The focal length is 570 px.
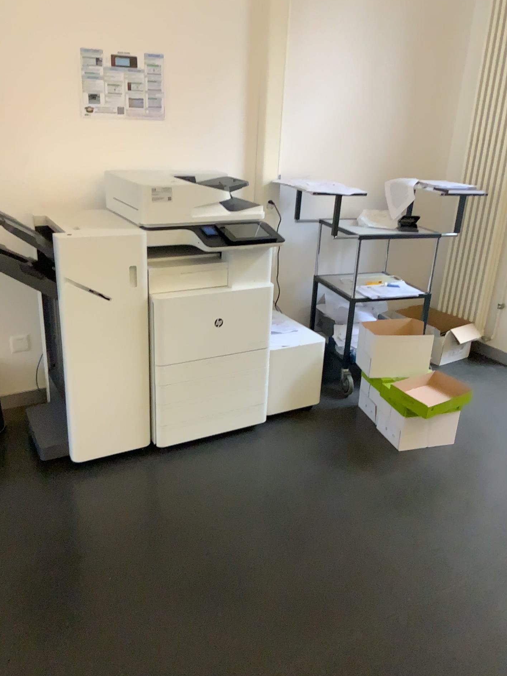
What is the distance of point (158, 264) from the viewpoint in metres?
2.44

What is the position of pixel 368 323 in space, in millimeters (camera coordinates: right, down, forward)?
(619, -76, 3102)

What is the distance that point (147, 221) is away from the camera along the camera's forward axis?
7.66 ft

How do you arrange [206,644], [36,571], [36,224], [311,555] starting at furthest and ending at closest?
[36,224] > [311,555] > [36,571] > [206,644]

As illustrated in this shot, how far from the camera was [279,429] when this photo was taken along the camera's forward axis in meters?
2.89

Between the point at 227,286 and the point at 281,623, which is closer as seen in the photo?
the point at 281,623

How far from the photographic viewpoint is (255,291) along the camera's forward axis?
8.49 ft

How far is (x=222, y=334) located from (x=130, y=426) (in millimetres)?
573

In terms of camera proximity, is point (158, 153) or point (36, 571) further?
point (158, 153)

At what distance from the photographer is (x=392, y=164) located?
12.3 ft

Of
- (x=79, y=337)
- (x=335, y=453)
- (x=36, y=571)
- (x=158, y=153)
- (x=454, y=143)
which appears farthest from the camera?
(x=454, y=143)

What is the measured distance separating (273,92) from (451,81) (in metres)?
1.37

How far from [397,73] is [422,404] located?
6.92 ft

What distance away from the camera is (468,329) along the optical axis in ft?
12.1

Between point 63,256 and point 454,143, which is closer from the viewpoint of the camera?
point 63,256

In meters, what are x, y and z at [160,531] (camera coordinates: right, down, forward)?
(-0.35, 0.72, 2.15)

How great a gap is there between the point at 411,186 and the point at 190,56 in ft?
4.80

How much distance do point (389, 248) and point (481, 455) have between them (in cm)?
173

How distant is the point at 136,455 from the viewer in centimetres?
259

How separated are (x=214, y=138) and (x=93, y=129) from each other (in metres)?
0.65

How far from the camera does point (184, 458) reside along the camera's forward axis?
2.60m

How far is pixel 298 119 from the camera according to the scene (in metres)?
3.26

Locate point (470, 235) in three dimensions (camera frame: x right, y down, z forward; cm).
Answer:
(142, -67, 375)
